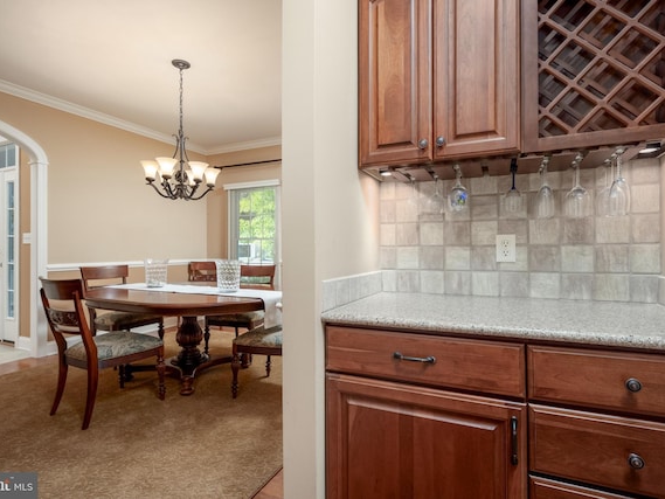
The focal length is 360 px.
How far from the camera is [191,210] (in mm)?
5192

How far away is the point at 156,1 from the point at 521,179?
233 centimetres

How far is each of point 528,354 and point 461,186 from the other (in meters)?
0.77

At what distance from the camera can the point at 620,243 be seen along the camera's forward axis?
1435 mm

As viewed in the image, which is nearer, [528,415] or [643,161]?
[528,415]

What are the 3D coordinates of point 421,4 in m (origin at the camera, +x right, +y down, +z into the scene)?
(0.34, -0.94, 1.39)

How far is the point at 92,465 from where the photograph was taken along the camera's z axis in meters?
1.81

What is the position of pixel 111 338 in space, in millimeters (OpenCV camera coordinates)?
(-1502, 603, 2457)

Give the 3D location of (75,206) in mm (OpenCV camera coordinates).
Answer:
(-2712, -456, 3810)

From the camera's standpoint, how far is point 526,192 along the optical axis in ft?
5.19

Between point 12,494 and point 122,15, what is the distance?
8.83 ft

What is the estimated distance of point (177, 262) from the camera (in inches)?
194

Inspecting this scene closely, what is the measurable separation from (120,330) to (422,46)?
10.1 feet

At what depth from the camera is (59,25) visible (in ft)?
7.86

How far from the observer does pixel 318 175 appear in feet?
3.99

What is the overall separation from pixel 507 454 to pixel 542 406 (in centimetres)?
17

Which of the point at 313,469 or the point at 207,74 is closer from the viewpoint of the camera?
the point at 313,469

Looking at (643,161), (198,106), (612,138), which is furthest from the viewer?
(198,106)

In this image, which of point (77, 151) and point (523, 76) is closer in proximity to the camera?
point (523, 76)

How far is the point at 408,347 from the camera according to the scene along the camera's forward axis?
1.14m

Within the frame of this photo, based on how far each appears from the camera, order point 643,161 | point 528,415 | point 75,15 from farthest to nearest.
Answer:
point 75,15 > point 643,161 > point 528,415

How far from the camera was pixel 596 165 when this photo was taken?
146 centimetres

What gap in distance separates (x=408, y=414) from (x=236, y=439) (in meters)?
1.33
